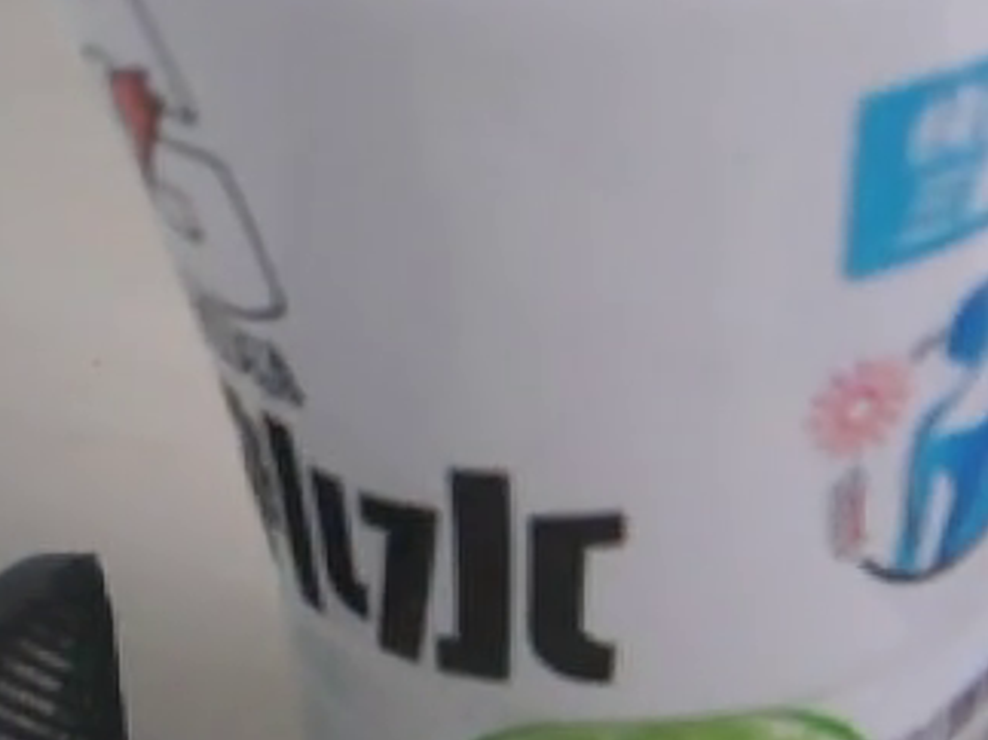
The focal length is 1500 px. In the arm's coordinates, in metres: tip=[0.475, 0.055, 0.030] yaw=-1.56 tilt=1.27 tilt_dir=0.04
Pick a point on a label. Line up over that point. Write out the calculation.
Label: pixel (591, 423)
Where the gripper would land: below the picture
Offset right in the picture ≈ -0.002 m
Offset up in the picture ≈ -0.012 m, after correcting for the viewing angle (in raw pixels, the point is above the landing spot)
Picture right, in the arm's axes = (cos(yaw), sin(yaw)) = (cos(-1.56), sin(-1.56)) = (0.011, -1.000)
Picture up, in the arm's axes = (-sin(yaw), cos(yaw)) = (1.000, 0.011)
Move = offset right × picture right + offset up × picture up = -0.002 × (0.011, -1.000) + (-0.012) × (1.000, 0.011) = (-0.012, 0.002) m
Target = tip + move = (0.475, 0.055) + (-0.012, 0.002) = (0.463, 0.057) m
Length of the move = √((-0.012)² + 0.002²) = 0.012 m
Already lined up (within 0.02 m)? 0.012 < 0.02, so yes
